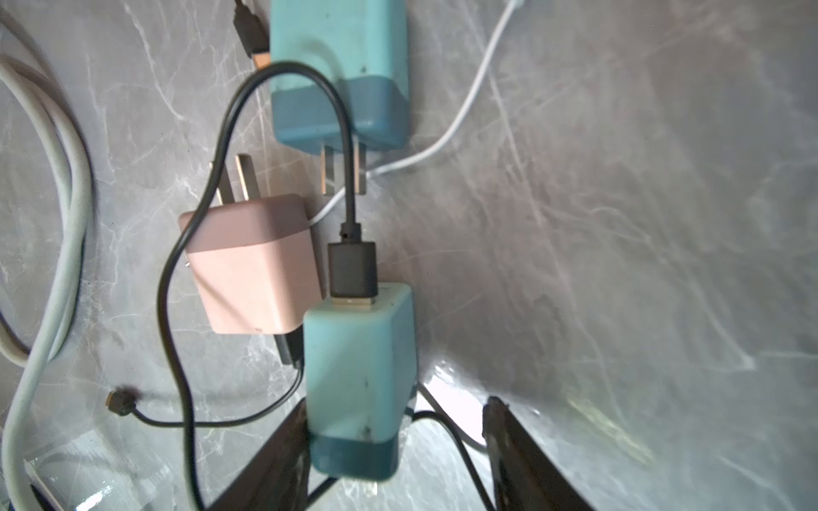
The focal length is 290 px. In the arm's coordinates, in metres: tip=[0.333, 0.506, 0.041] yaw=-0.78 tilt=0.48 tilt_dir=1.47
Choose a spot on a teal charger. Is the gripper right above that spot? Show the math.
Teal charger: pixel (358, 376)
Where the gripper would land: (401, 413)
Error right in the image ≈ -0.006 m
Error up in the image ≈ 0.021 m
Image right, in the arm's axes = (cos(yaw), sin(yaw)) = (cos(-0.78), sin(-0.78)) = (0.711, -0.703)
Image up, in the arm's axes = (-sin(yaw), cos(yaw)) = (0.703, 0.711)
Move = error right × image right + error up × image up = -0.006 × (0.711, -0.703) + 0.021 × (0.703, 0.711) = (0.010, 0.019) m
Goal = tip + move = (0.333, 0.506) + (0.010, 0.019) = (0.343, 0.525) m
Distance to move = √(0.010² + 0.019²) = 0.021 m
Lined up (within 0.02 m)? 0.021 ≥ 0.02, so no
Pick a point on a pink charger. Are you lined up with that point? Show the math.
Pink charger: pixel (252, 269)
Where the gripper would land: (401, 413)
Error right in the image ≈ -0.050 m
Error up in the image ≈ 0.043 m
Image right, in the arm's axes = (cos(yaw), sin(yaw)) = (cos(-0.78), sin(-0.78)) = (0.711, -0.703)
Image up, in the arm's axes = (-sin(yaw), cos(yaw)) = (0.703, 0.711)
Move = error right × image right + error up × image up = -0.050 × (0.711, -0.703) + 0.043 × (0.703, 0.711) = (-0.005, 0.066) m
Goal = tip + move = (0.333, 0.506) + (-0.005, 0.066) = (0.328, 0.572) m
Distance to move = √((-0.005)² + 0.066²) = 0.066 m
Lined up (within 0.02 m)? 0.066 ≥ 0.02, so no
